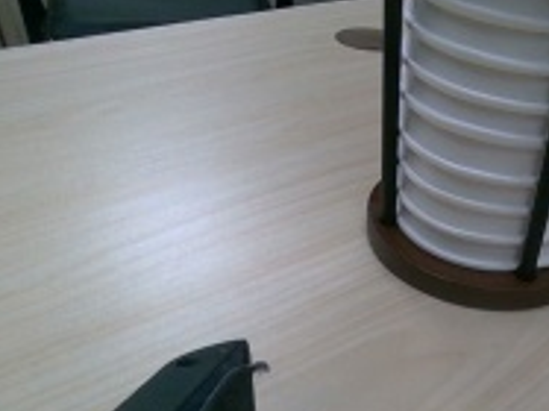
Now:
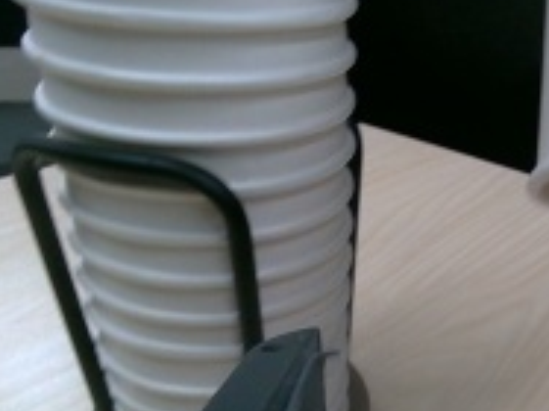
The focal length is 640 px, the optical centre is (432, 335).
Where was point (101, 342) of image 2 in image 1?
[412, 126]
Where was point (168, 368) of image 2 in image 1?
[477, 151]
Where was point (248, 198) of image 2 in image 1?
out of view
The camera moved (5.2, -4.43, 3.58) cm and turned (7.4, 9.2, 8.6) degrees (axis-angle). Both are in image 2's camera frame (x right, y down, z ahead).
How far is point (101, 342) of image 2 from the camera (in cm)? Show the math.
In image 1: (412, 126)
Lens distortion: small
Corrected for the turn = (412, 126) rotated by (-7.4, -9.2, -8.6) degrees = (285, 224)
Shift in x = 285 − 101 = 184 px
Pixels from centre = 285 − 432 = -147 px
Depth = (focal length × move right − pixels from centre × move ahead) / shift = (640 × 5.2 − (-147) × 3.58) / 184 = (3328 − (-526.26)) / 184 = 3854.26 / 184 = 20.9 cm
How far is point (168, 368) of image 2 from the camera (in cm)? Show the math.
In image 1: (477, 151)
Lens distortion: small
Corrected for the turn = (477, 151) rotated by (-7.4, -9.2, -8.6) degrees = (353, 240)
Shift in x = 353 − 168 = 185 px
Pixels from centre = 353 − 432 = -79 px
Depth = (focal length × move right − pixels from centre × move ahead) / shift = (640 × 5.2 − (-79) × 3.58) / 185 = (3328 − (-282.82)) / 185 = 3610.82 / 185 = 19.5 cm
